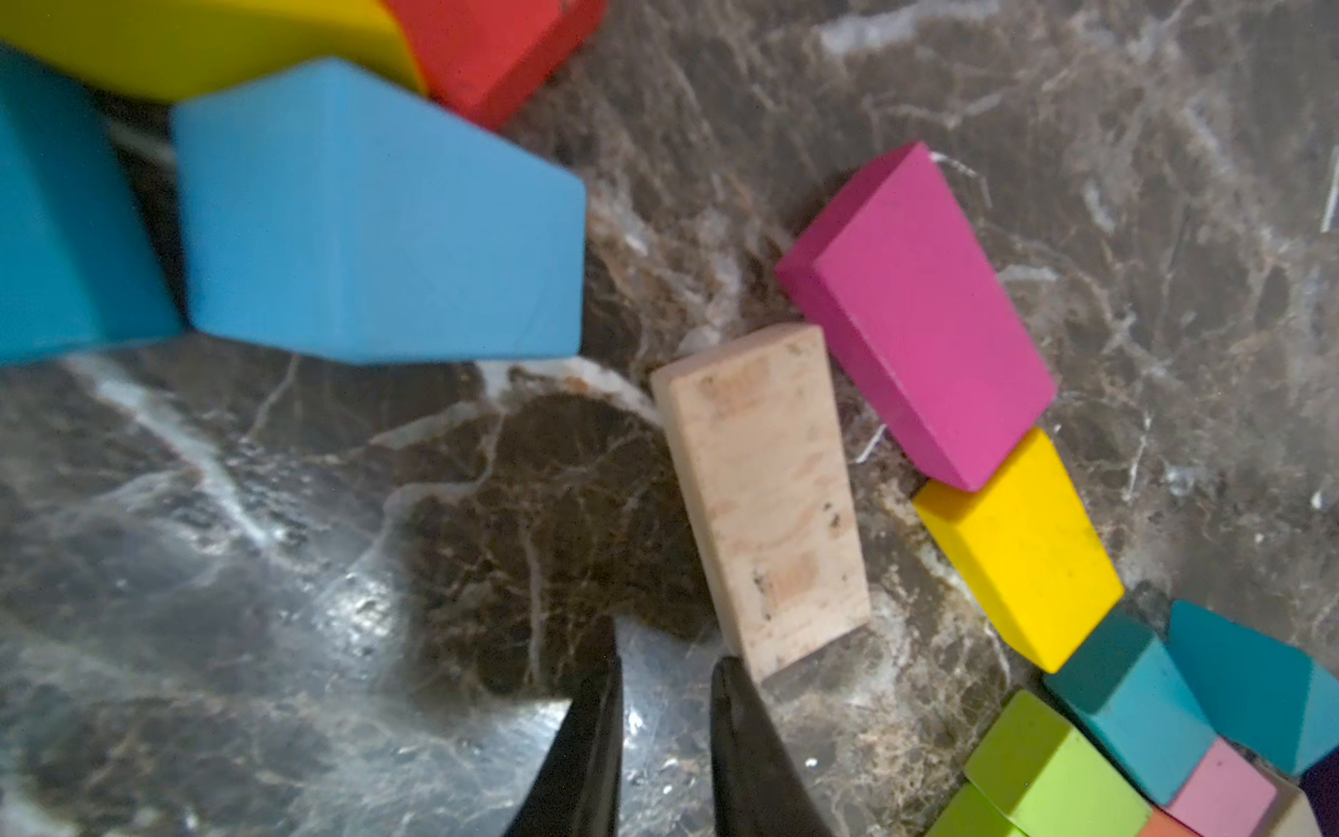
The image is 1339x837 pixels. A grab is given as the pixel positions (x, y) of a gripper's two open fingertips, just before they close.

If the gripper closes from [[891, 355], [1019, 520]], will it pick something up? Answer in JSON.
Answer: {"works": false, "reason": "too_narrow"}

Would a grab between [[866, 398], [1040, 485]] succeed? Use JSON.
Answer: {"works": false, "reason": "too_narrow"}

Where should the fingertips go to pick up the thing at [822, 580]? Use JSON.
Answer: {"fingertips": [[865, 531], [1051, 364]]}

